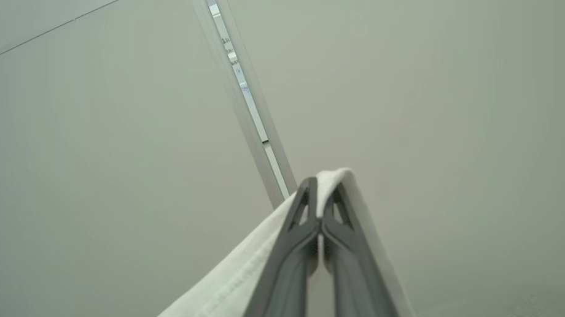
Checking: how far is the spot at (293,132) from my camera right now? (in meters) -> Approximately 0.811 m.
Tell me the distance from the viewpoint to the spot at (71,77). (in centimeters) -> Somewhere near 86.5 cm.
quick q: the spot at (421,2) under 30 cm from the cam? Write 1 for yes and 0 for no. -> 0
